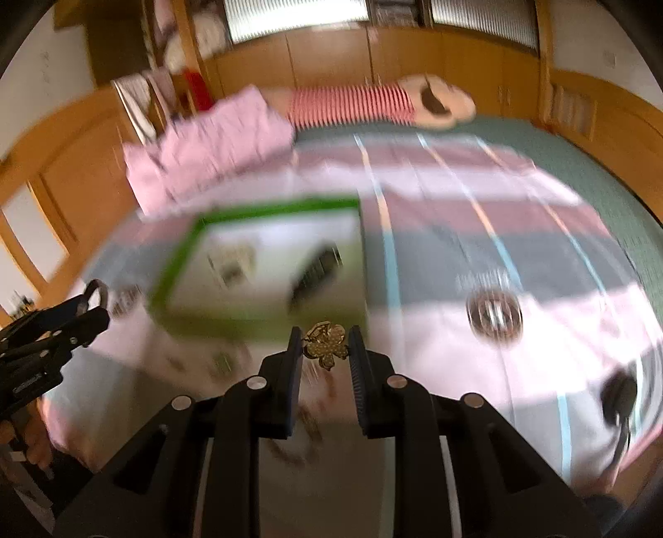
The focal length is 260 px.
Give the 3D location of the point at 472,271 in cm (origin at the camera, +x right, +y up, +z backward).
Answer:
(20.2, -0.4, -31.7)

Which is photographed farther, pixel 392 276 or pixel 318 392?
pixel 392 276

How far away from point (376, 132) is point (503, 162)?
0.452 m

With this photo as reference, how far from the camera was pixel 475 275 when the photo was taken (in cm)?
31.1

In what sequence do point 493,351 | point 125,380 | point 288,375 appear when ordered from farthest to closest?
1. point 125,380
2. point 493,351
3. point 288,375

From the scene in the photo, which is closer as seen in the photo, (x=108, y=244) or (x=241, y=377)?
(x=241, y=377)

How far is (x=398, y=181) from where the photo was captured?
51.7cm

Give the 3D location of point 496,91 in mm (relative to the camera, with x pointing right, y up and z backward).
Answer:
(927, 981, -912)

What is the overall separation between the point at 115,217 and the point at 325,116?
0.874 m

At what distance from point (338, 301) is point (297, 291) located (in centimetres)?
5.2

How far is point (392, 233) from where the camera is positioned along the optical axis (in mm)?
398

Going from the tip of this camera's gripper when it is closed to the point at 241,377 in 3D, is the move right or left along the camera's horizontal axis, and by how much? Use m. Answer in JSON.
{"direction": "left", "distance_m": 0.100}

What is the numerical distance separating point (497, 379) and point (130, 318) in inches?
21.51

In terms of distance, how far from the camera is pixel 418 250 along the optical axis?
1.190 feet

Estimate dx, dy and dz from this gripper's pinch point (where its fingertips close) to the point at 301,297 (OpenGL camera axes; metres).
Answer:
(-0.034, 0.001, -0.185)

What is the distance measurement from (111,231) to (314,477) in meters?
0.794

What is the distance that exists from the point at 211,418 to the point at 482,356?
274 mm

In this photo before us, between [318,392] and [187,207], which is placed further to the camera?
[187,207]

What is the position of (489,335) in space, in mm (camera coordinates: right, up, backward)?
(190, -78, -249)

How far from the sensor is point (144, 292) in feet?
1.257

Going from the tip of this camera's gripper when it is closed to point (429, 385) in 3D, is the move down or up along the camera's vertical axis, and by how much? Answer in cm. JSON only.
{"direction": "down", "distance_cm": 8.2}

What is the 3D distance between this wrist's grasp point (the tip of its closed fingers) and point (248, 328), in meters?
0.160

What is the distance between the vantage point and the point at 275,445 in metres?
0.202

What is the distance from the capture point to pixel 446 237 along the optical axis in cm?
37.2

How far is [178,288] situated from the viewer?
337 millimetres

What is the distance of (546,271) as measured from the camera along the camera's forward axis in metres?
0.289

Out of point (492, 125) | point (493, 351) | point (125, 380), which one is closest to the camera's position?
point (493, 351)
